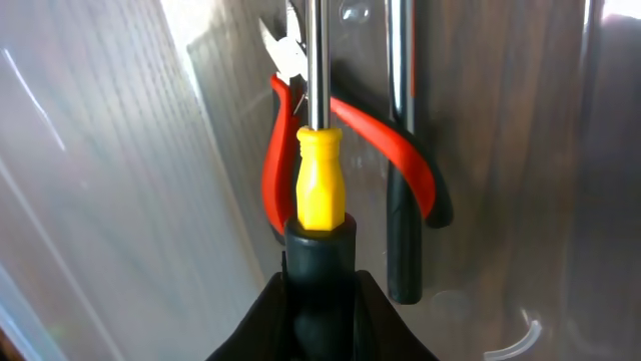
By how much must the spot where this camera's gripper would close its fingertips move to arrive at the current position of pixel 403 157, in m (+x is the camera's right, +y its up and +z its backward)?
(0.032, 0.043, -0.027)

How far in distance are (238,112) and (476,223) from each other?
12.6cm

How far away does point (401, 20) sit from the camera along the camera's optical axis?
126mm

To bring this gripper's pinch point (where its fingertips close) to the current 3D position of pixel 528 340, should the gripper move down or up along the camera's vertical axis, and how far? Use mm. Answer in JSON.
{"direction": "down", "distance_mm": 56}

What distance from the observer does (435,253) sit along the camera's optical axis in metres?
0.168

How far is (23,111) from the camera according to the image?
6.91 inches

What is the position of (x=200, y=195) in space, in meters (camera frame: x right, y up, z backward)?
(-0.064, -0.009, -0.178)

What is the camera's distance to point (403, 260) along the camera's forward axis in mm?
157

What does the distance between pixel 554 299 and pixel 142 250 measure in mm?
237

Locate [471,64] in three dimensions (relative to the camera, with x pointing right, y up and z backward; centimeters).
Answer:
(6.2, 4.6, -13.0)

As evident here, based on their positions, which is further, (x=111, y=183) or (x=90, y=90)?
(x=111, y=183)

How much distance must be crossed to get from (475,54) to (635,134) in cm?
7.3

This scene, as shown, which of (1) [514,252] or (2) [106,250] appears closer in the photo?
(1) [514,252]

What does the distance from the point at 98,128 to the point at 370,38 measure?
14.7cm

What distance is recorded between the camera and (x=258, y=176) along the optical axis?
0.168 metres

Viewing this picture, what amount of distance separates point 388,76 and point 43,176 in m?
0.205

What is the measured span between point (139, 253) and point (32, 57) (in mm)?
120

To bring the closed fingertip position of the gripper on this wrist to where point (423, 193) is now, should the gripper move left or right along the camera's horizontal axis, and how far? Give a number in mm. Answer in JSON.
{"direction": "right", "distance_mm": 41}

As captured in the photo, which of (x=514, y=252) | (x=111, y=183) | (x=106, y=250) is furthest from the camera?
(x=106, y=250)

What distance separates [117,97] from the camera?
16.3cm

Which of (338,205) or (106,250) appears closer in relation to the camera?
(338,205)

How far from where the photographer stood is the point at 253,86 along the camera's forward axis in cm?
14.9

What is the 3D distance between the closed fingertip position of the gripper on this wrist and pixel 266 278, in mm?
108

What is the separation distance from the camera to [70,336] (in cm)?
25.4

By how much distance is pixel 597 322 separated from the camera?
0.170 m

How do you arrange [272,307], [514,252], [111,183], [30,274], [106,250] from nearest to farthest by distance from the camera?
[272,307] → [514,252] → [111,183] → [106,250] → [30,274]

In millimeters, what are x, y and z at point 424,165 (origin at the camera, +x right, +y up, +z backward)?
(40, 5, -122)
